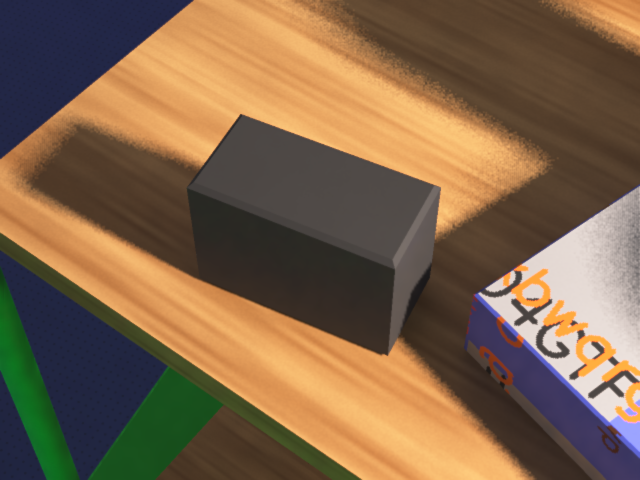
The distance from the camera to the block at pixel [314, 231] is 29 centimeters.
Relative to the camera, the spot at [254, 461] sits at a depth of 60 centimeters.
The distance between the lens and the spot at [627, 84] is 38 centimeters.
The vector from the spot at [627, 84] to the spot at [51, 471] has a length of 28 centimeters.
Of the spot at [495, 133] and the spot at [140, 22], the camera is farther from the spot at [140, 22].
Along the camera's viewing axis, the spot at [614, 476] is 29 centimeters out.
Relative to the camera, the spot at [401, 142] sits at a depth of 37 centimeters.
